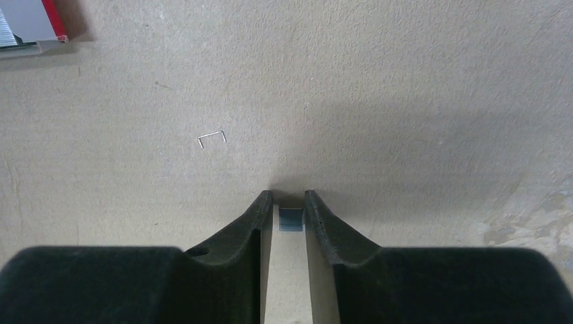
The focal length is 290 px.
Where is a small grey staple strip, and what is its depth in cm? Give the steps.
Location: (291, 219)
Opposite edges: (290, 208), (290, 231)
Span in pixels = 231 - 208 = 23 px
Actual span ≈ 1.3 cm
Distance = focal length · actual span / span in pixels = 290 · 1.3 / 23 = 16.4 cm
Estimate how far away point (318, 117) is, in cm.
13.5
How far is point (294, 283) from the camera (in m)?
0.179
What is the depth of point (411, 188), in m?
0.148
